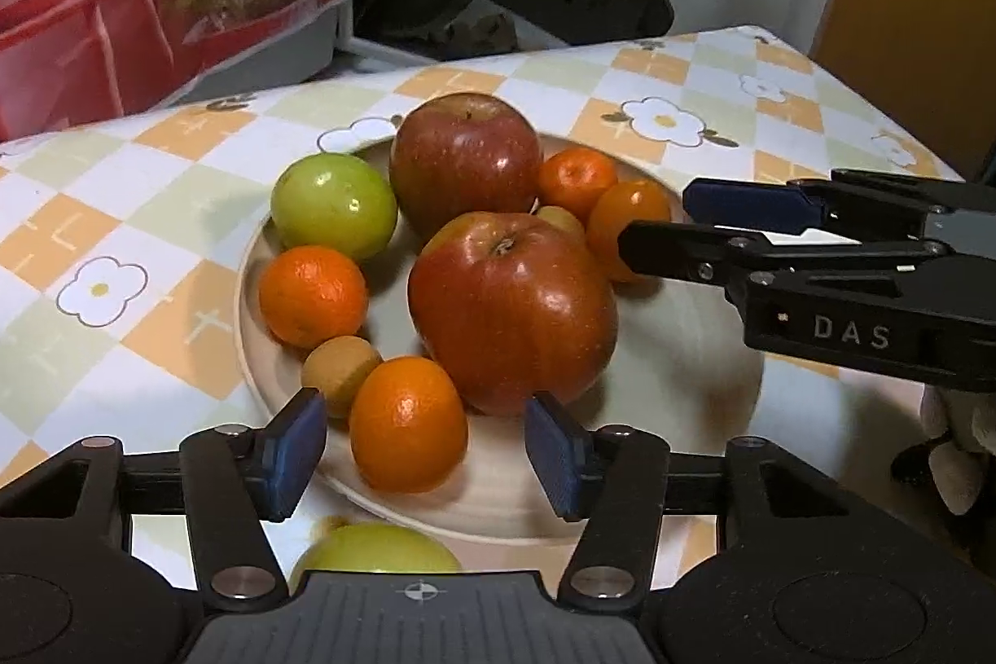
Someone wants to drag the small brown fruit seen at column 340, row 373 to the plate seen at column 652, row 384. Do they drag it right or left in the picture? right
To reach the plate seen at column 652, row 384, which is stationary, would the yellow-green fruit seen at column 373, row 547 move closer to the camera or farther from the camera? farther
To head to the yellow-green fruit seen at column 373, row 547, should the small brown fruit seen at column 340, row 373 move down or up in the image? down
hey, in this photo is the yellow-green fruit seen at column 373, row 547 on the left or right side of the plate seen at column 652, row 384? left
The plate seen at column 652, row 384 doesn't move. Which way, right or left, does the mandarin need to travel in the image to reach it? right
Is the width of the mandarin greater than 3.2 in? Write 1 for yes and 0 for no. 0
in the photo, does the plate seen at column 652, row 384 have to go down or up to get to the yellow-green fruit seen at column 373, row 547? down
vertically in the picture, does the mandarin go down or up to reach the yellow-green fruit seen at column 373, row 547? down
